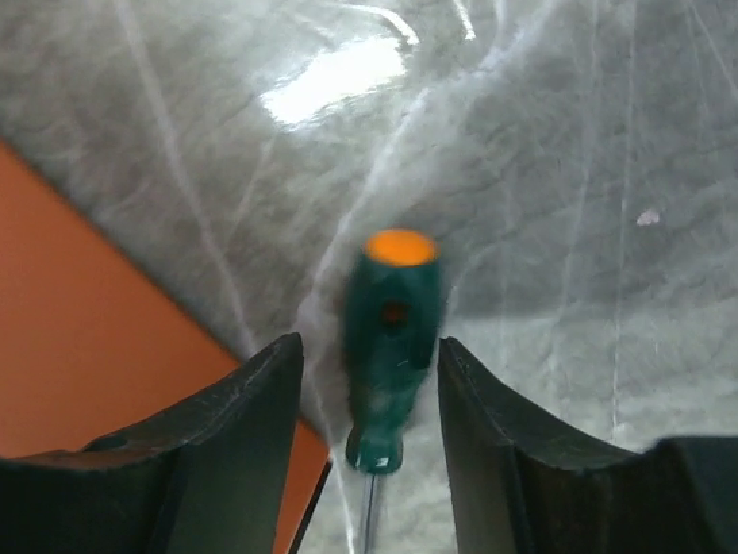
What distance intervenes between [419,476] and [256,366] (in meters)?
0.10

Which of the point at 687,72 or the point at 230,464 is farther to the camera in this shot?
the point at 687,72

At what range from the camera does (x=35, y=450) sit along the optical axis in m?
0.13

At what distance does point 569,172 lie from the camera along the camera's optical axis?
0.428 feet

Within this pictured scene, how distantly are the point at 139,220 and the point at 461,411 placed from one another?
12.8cm

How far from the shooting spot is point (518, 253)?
0.14 m

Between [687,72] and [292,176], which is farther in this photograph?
[292,176]

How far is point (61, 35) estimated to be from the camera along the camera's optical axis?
151mm

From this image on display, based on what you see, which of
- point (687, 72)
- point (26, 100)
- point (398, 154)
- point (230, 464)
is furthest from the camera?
point (26, 100)

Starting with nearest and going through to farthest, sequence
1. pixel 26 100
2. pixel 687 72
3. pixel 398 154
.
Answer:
1. pixel 687 72
2. pixel 398 154
3. pixel 26 100

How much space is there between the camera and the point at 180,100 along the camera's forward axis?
0.493ft

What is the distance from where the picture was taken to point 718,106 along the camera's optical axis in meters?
0.12

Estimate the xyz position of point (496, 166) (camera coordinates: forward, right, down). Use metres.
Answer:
(0.135, 0.033, -0.028)

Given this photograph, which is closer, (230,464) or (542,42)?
(230,464)

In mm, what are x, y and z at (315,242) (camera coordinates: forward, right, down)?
(160, -16, -10)

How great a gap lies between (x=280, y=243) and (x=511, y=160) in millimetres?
73

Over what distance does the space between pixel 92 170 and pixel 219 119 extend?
2.01 inches

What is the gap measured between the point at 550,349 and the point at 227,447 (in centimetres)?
10.5

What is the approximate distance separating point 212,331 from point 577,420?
12.6 centimetres

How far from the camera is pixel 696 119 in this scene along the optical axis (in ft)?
0.39

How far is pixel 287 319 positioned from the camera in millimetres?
178

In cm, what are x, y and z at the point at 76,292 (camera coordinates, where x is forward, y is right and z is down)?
(15.8, -8.6, 0.5)

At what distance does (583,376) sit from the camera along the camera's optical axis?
15.7 cm
